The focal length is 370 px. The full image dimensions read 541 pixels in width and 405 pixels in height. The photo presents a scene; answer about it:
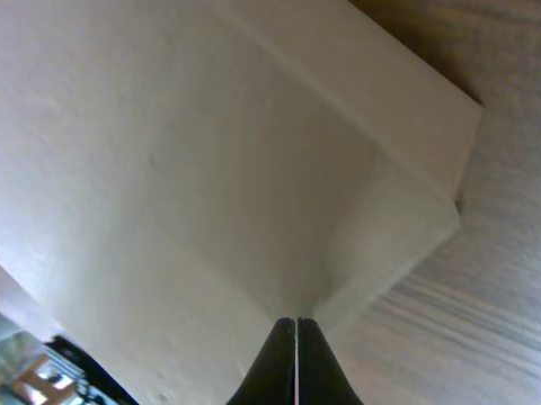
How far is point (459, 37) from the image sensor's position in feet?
0.471

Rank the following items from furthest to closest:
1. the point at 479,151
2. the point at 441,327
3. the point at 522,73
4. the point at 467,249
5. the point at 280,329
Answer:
the point at 441,327 > the point at 467,249 > the point at 479,151 > the point at 522,73 > the point at 280,329

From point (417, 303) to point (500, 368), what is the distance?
0.058 meters

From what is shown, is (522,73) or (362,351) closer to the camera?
(522,73)

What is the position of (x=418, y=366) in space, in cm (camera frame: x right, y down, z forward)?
(9.7, 10.7, 23.1)

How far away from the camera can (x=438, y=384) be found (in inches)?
8.99

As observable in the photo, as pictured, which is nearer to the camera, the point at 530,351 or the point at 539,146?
the point at 539,146

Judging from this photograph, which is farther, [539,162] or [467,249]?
[467,249]

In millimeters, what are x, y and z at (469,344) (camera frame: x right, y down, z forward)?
(116, 83, 203)

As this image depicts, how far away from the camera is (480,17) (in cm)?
13.7

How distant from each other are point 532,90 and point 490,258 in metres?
0.082

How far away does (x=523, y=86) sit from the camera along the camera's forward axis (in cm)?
13.8

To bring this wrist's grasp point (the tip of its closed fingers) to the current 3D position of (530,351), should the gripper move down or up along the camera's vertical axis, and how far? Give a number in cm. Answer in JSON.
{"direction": "down", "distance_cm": 4.6}

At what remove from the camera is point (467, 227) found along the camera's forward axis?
0.175 metres

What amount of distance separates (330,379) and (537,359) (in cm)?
18.9

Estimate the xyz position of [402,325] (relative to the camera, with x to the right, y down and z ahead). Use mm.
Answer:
(83, 77, 224)

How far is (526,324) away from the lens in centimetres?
17.9

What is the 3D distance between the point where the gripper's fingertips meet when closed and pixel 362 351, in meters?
0.183

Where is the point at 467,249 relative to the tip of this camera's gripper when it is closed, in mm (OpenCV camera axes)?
(94, -11, 85)

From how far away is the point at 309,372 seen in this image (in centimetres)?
6.5

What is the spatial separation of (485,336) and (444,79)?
5.66 inches

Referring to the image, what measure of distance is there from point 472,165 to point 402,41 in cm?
6.5

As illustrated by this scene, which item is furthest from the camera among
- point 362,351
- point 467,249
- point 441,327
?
point 362,351

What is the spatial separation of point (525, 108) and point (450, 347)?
0.144 m

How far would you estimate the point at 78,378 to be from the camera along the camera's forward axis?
0.545 meters

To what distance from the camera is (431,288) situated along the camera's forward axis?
0.661 feet
